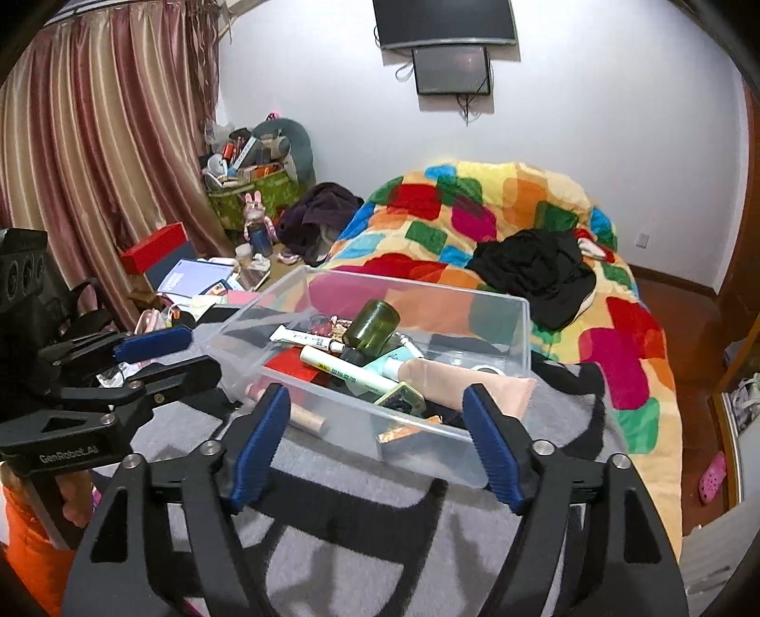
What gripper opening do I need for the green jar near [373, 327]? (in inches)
1.6 inches

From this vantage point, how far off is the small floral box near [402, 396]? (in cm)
21.5 centimeters

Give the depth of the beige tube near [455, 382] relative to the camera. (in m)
0.194 meters

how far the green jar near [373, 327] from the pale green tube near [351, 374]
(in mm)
55 millimeters

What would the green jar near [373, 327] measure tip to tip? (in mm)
62 millimeters

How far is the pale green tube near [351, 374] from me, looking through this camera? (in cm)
24.8 centimeters

